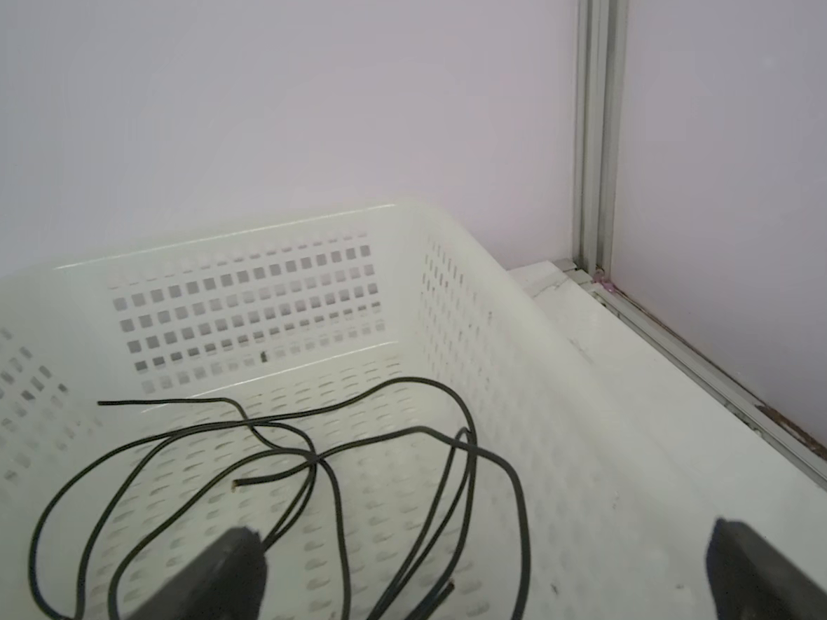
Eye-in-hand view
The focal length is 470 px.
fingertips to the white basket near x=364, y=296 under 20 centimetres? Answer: No
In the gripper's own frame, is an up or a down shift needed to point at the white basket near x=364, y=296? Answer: Down
